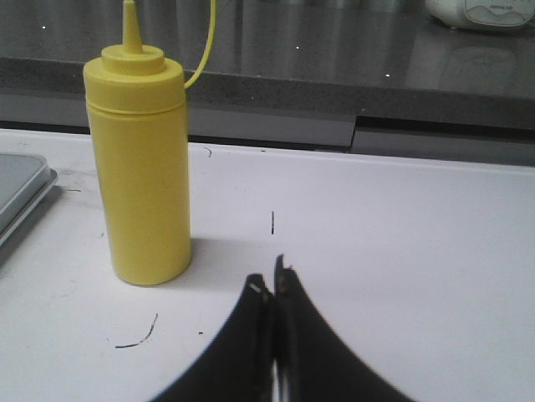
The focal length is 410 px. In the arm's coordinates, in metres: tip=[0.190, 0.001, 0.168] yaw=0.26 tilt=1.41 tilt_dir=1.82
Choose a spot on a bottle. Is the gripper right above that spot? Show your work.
Bottle: pixel (140, 172)
Where the gripper would land: below the image
Gap right in the image ≈ -0.082 m
Gap up in the image ≈ 0.153 m
Image right, in the arm's axes = (cos(yaw), sin(yaw)) = (cos(0.26), sin(0.26)) = (0.966, 0.257)
Image up, in the arm's axes = (-sin(yaw), cos(yaw)) = (-0.257, 0.966)
Move = gap right × image right + gap up × image up = -0.082 × (0.966, 0.257) + 0.153 × (-0.257, 0.966) = (-0.119, 0.127) m
New position = tip + move = (0.190, 0.001) + (-0.119, 0.127) = (0.071, 0.128) m
Length of the move = √((-0.119)² + 0.127²) = 0.174 m
Lined up (within 0.02 m)? 0.174 ≥ 0.02, so no
